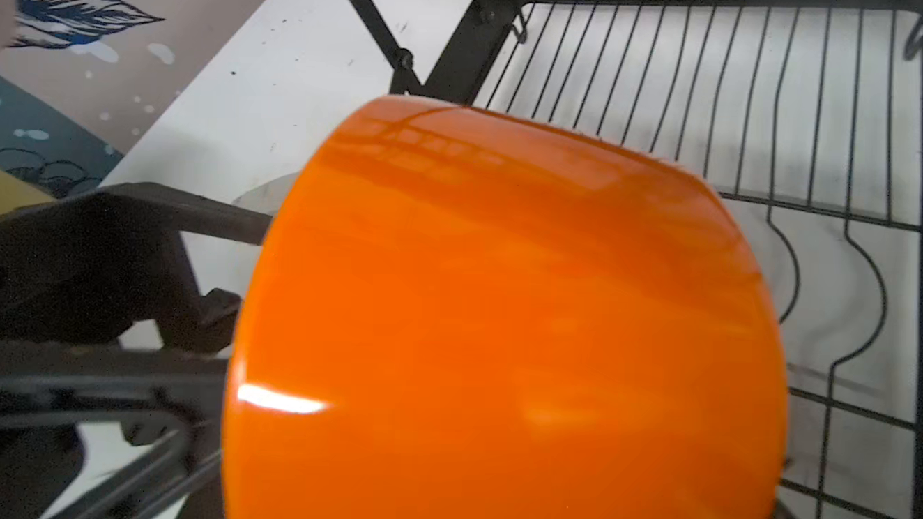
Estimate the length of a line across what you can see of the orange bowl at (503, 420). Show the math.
True span ≈ 7.5 cm
Edge pixels: (231, 366), (784, 373)
Apparent span = √((784 - 231)² + (373 - 366)²) = 553 px
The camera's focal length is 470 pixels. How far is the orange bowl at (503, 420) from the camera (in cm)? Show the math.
Depth = focal length × true span / apparent span = 470 × 7.5 / 553 = 6.4 cm
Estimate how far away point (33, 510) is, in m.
0.117
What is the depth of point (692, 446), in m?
0.064
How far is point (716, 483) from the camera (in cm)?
6.5
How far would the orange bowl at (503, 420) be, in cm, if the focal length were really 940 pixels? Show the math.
Depth = focal length × true span / apparent span = 940 × 7.5 / 553 = 12.7 cm
